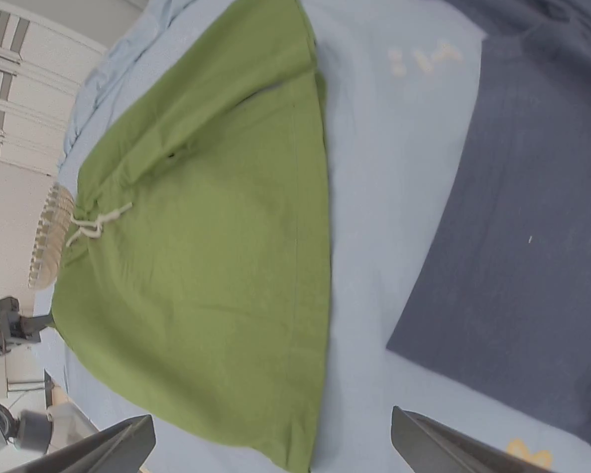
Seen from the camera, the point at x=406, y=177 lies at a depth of 13.7cm.
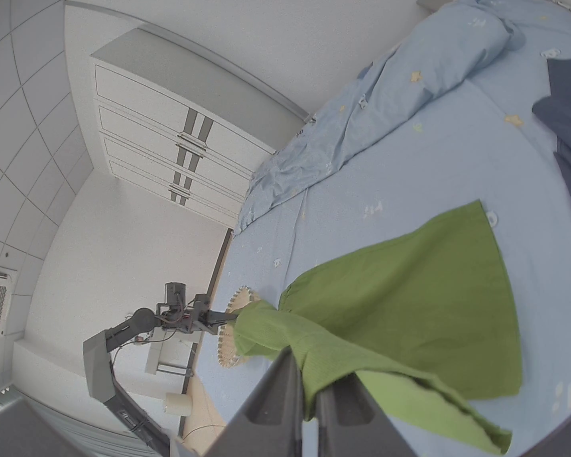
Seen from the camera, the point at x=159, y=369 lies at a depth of 252.5cm.
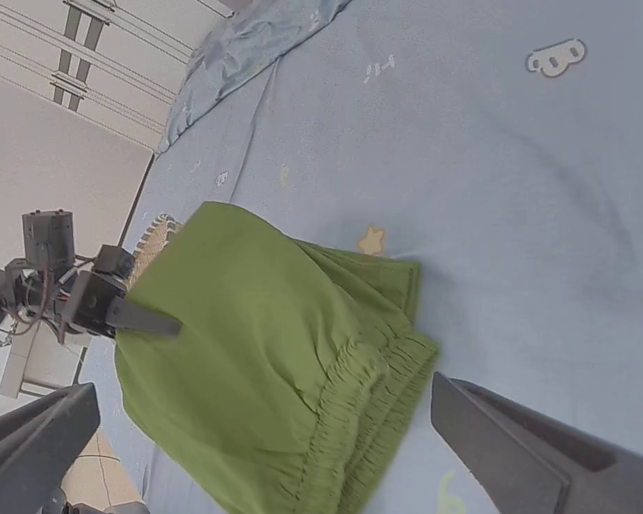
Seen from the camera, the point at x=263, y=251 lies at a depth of 28.6cm.
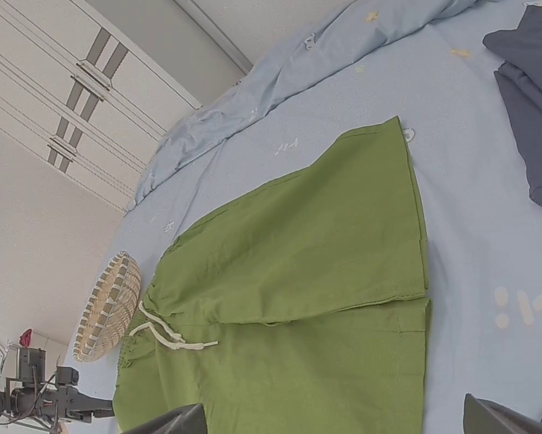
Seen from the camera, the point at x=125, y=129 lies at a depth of 169.4cm.
